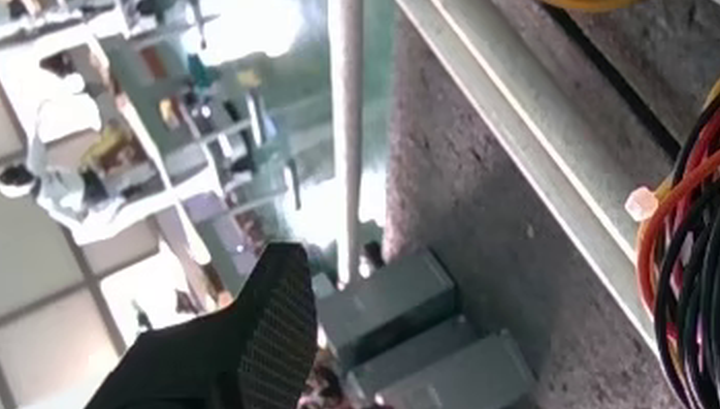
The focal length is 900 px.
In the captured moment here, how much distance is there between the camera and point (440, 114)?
87.9 centimetres

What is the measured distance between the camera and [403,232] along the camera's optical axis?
119.2cm

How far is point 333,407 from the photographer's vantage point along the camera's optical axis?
1069mm

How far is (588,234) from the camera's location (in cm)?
51.5

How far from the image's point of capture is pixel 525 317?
89.9 cm

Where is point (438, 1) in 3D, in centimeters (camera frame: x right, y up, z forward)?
(5.1, 12.8, 57.0)

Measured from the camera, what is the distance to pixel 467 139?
33.25 inches

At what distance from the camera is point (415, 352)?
1.06m

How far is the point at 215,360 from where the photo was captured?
0.13 metres

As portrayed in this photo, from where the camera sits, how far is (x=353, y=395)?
106.2 cm
